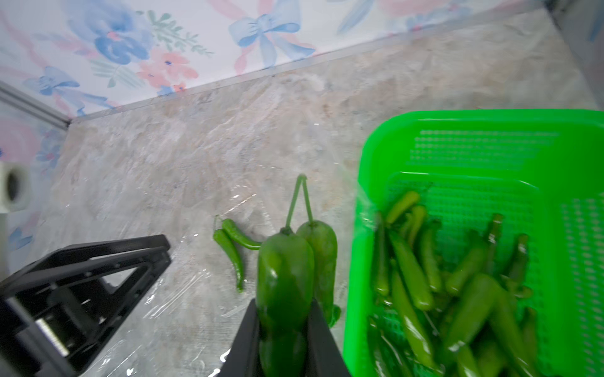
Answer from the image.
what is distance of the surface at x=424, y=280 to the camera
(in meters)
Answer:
0.234 m
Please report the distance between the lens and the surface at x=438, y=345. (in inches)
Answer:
8.5 in
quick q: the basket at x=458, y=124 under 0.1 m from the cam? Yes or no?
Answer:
no
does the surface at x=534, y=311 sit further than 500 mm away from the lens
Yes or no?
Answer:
no
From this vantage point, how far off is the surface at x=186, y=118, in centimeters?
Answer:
50.6 cm
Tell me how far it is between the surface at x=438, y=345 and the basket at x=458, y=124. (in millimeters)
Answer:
229 mm
